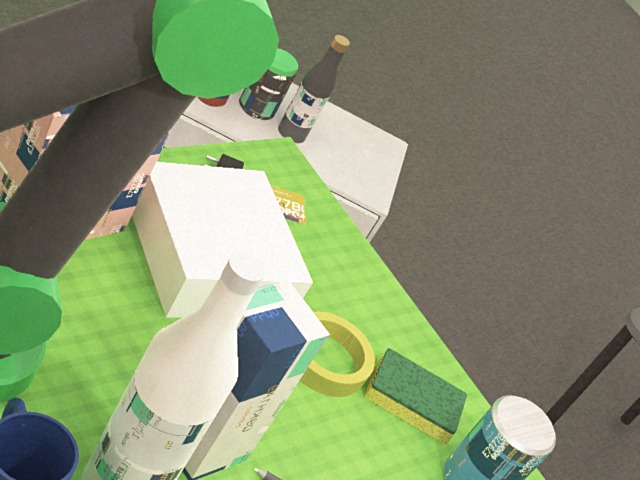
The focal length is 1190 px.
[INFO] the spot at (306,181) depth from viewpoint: 5.0 ft.
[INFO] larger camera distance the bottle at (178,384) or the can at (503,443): The can.
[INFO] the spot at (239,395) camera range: 3.4 ft.
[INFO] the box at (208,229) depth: 4.2 ft.
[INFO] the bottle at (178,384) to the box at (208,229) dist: 1.2 ft.
